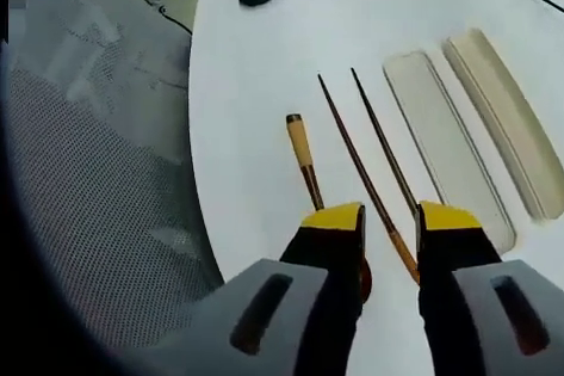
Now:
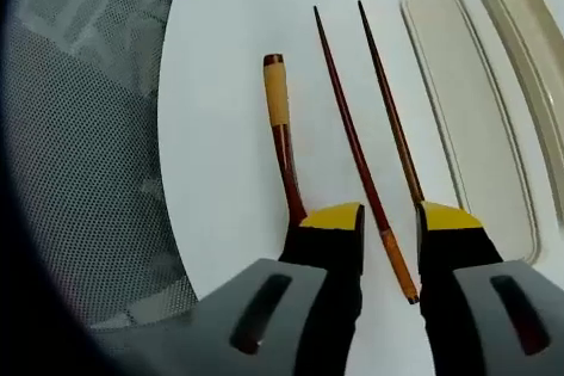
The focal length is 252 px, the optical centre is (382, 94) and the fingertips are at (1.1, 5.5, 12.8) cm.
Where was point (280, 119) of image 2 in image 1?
[305, 162]
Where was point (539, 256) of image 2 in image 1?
[516, 241]
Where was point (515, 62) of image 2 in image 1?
[476, 104]
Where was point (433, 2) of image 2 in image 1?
[407, 63]
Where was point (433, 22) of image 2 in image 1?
[409, 79]
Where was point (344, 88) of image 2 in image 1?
[350, 138]
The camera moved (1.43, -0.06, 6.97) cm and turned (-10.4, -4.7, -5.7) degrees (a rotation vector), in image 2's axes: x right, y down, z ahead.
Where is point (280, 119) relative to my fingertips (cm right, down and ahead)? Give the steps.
In image 1: (305, 162)
Lens distortion: small
Corrected for the turn = (305, 162) rotated by (10.4, 4.7, 5.7) degrees = (325, 107)
Parallax in x = 325 − 280 = 45 px
Pixels from centre = 325 − 382 = -57 px
Depth = (focal length × move right − pixels from centre × move ahead) / parallax = (252 × 1.43 − (-57) × 6.97) / 45 = (360.36 − (-397.29)) / 45 = 757.65 / 45 = 16.8 cm
Right of the camera ≈ -7.2 cm
Down from the camera ≈ 1.8 cm
Offset = (right, down, depth) − fingertips = (-7.2, 1.8, 16.8) − (1.1, 5.5, 12.8) = (-8.3, -3.7, 4.0) cm
Between the fingers? no
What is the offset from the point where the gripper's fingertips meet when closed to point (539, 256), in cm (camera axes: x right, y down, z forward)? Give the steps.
In image 1: (516, 241)
Lens distortion: large, but it has little effect on this depth
Corrected for the turn = (516, 241) rotated by (10.4, 4.7, 5.7) degrees = (518, 202)
Parallax in y = 202 − 256 = -54 px
Pixels from centre = 202 − 94 = 108 px
Depth = (focal length × move down − pixels from centre × move ahead) / parallax = (252 × (-0.06) − 108 × 6.97) / (-54) = (-15.12 − 752.76) / (-54) = -767.88 / (-54) = 14.2 cm
Right of the camera ≈ 12.7 cm
Down from the camera ≈ 13.1 cm
Offset = (right, down, depth) − fingertips = (12.7, 13.1, 14.2) − (1.1, 5.5, 12.8) = (11.6, 7.6, 1.4) cm
Between the fingers? no
